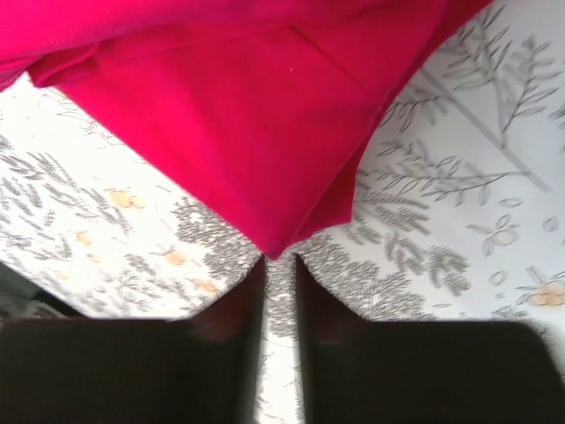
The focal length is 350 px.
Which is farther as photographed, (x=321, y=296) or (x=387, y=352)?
(x=321, y=296)

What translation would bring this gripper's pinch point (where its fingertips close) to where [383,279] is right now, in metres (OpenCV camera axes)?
(0.052, 0.013, 0.025)

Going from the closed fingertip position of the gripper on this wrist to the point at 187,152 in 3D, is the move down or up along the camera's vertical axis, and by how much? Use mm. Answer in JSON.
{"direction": "up", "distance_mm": 44}

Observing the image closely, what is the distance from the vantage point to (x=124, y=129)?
139 millimetres

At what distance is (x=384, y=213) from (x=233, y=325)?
0.10 meters

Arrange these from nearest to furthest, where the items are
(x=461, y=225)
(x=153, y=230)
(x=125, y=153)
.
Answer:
(x=461, y=225)
(x=125, y=153)
(x=153, y=230)

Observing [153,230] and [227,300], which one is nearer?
[227,300]

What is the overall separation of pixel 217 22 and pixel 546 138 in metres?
0.11

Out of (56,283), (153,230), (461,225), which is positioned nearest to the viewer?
(461,225)

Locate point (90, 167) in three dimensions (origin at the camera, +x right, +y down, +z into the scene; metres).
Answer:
(-0.102, -0.026, 0.182)

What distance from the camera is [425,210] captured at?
142 mm

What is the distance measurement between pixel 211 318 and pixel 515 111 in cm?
11.1

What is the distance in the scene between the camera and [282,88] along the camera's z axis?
109 millimetres

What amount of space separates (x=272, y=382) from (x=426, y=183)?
8.96 inches

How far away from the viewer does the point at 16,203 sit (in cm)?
22.5

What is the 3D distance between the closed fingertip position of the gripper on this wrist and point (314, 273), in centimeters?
4.3

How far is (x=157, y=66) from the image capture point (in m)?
0.12

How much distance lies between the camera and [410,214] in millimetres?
145

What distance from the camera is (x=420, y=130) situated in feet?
0.40

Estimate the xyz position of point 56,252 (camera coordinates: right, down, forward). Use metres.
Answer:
(-0.165, 0.026, 0.251)

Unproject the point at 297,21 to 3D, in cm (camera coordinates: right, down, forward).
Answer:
(0.4, -5.2, 9.3)

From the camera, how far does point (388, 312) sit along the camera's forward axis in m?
0.19

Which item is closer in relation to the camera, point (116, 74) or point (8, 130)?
point (116, 74)

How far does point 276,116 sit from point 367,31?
0.04 m

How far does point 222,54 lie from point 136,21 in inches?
1.15

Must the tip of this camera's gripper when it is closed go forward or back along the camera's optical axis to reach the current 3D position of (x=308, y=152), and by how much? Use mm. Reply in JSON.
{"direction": "back", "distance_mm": 30}

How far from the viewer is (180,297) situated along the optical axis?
24.2 cm
